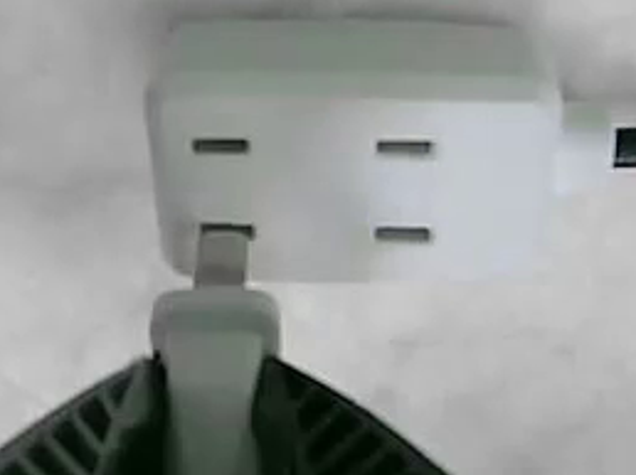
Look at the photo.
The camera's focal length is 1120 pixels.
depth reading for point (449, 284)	163mm
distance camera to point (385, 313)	167mm
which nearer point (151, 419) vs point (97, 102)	point (151, 419)
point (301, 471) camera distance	110mm
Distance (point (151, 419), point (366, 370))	63mm
